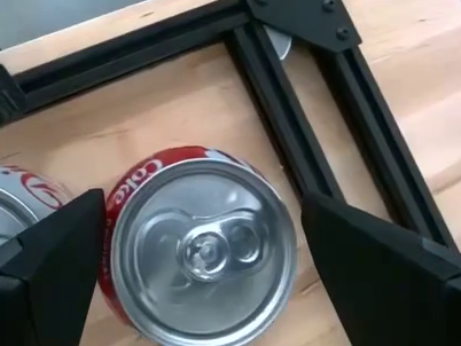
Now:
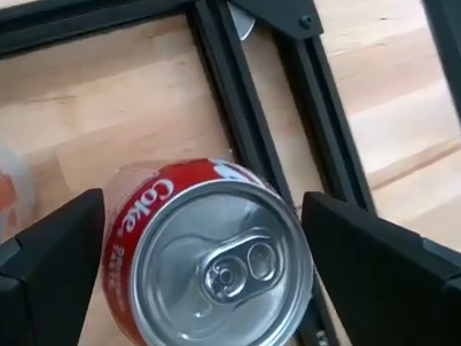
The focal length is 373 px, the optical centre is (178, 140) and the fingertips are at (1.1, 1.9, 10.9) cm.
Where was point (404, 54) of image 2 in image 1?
[450, 52]
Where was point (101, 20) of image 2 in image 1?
[146, 57]
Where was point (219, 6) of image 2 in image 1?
[256, 30]
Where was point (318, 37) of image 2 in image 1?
[356, 47]
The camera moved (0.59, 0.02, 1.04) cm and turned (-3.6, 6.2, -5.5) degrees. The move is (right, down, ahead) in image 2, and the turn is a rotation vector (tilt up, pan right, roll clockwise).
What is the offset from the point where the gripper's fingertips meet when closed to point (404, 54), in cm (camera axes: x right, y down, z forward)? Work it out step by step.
In image 1: (450, 52)
Lens distortion: small
With the camera's turn undone = (450, 52) rotated by (3.6, -6.2, 5.5) degrees = (403, 57)
Disparity in y = 57 - 54 = 3 px, too small to triangulate
Depth by eye ≈ 27.1 cm
Right of the camera ≈ 16.6 cm
Down from the camera ≈ -6.3 cm
From the fingertips = (right, down, depth) - fingertips = (16.6, -6.3, 27.1) - (1.1, 1.9, 10.9) = (15.5, -8.2, 16.2) cm
If I closed now, would that point be between the fingertips? no
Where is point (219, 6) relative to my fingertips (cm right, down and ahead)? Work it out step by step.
In image 1: (256, 30)
Lens distortion: small
With the camera's turn undone = (256, 30) rotated by (3.6, -6.2, 5.5) degrees = (227, 12)
Disparity in x = 227 - 219 = 8 px, too small to triangulate
Depth by eye ≈ 21.6 cm
Right of the camera = (x - centre x) · depth / focal length = (219 - 178) · 21.6 / 373 = 2.4 cm
Down from the camera = (y - centre y) · depth / focal length = (6 - 140) · 21.6 / 373 = -7.8 cm
From the fingertips = (right, down, depth) - fingertips = (2.4, -7.8, 21.6) - (1.1, 1.9, 10.9) = (1.3, -9.7, 10.7) cm
If I closed now, would that point be between the fingertips? no
